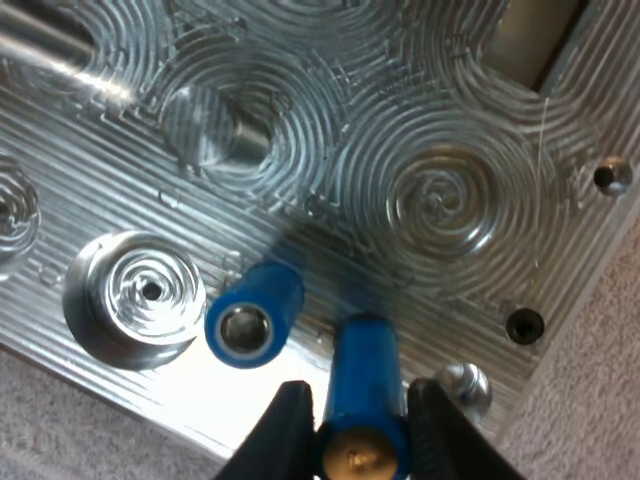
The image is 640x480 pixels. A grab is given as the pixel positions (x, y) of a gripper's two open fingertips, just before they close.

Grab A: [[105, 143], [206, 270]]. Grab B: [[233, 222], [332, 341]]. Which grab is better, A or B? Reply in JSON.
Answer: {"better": "B", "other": "finger_hits_object"}

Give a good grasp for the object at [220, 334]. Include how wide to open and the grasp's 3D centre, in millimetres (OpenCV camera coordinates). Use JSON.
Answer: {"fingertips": [[191, 261], [329, 338]], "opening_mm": 41, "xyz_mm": [-17, 13, 159]}

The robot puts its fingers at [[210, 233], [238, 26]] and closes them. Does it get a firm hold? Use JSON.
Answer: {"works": true}

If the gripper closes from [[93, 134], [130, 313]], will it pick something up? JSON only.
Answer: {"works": false, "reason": "misses"}

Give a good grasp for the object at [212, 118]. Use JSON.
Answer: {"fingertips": [[156, 130], [303, 136]]}

